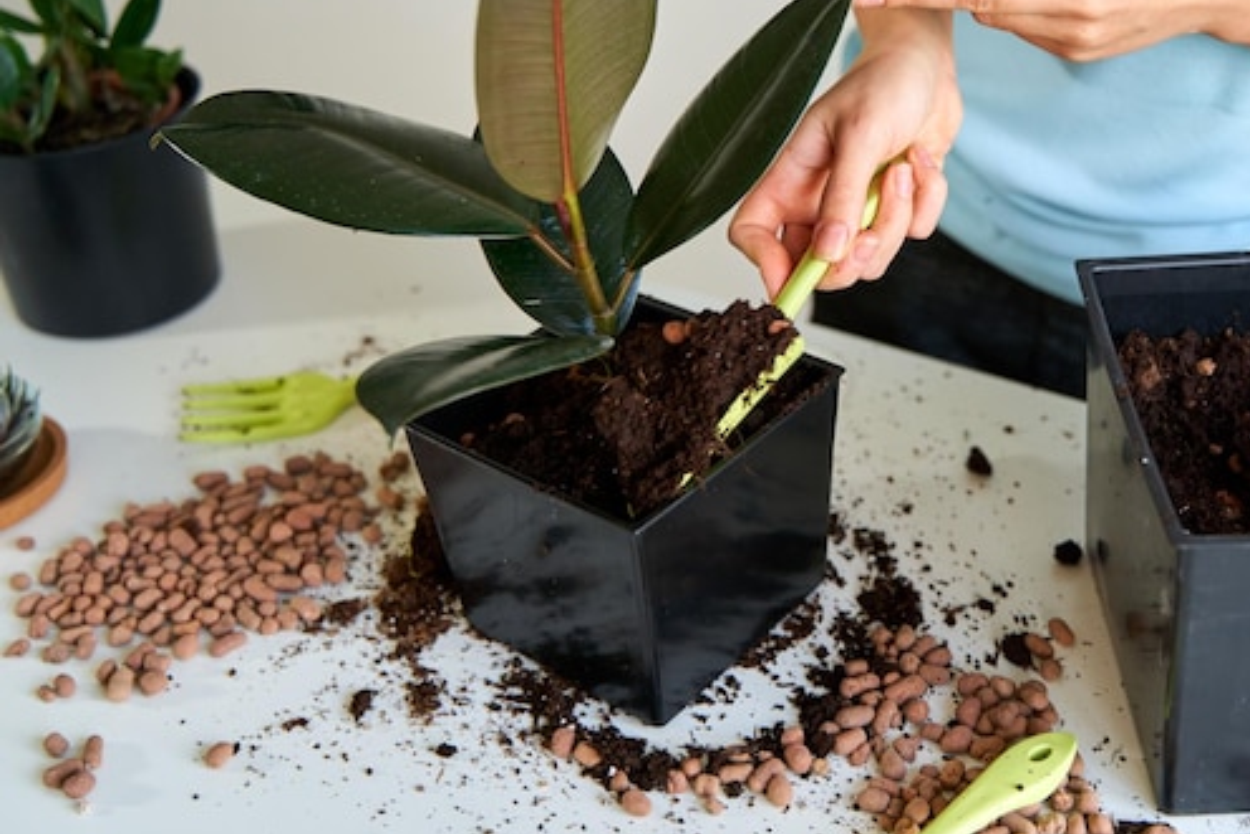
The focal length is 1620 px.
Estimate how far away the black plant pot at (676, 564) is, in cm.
92.7
